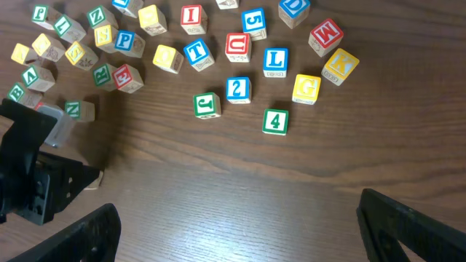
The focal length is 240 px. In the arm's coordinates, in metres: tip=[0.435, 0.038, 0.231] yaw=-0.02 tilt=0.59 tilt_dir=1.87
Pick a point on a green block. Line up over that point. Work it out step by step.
Green block: at (274, 126)
Going straight down, the gripper lands at: (266, 177)
Offset right in the picture ≈ 0.012 m
Offset up in the picture ≈ 0.065 m
Picture right, in the arm's axes = (cos(yaw), sin(yaw)) = (cos(-0.02), sin(-0.02)) = (1.000, -0.020)
Picture up, in the arm's axes = (-sin(yaw), cos(yaw)) = (0.020, 1.000)
Move = offset right * picture right + offset up * picture up = 0.012 * (1.000, -0.020) + 0.065 * (0.020, 1.000) = (0.013, 0.065) m
Goal = tip + move = (0.435, 0.038) + (0.013, 0.065) = (0.448, 0.103) m
Distance to move = sqrt(0.013^2 + 0.065^2) = 0.066 m
Lined up before moving (within 0.02 m)? 0.066 >= 0.02, so no
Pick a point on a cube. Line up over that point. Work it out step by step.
Cube: at (207, 110)
Going straight down, the gripper lands at: (266, 177)
Offset right in the picture ≈ -0.076 m
Offset up in the picture ≈ 0.091 m
Picture right, in the arm's axes = (cos(yaw), sin(yaw)) = (cos(-0.02), sin(-0.02)) = (1.000, -0.020)
Picture up, in the arm's axes = (-sin(yaw), cos(yaw)) = (0.020, 1.000)
Move = offset right * picture right + offset up * picture up = -0.076 * (1.000, -0.020) + 0.091 * (0.020, 1.000) = (-0.074, 0.093) m
Goal = tip + move = (0.435, 0.038) + (-0.074, 0.093) = (0.361, 0.131) m
Distance to move = sqrt((-0.074)^2 + 0.093^2) = 0.119 m
Lined up before moving (within 0.02 m)? 0.119 >= 0.02, so no
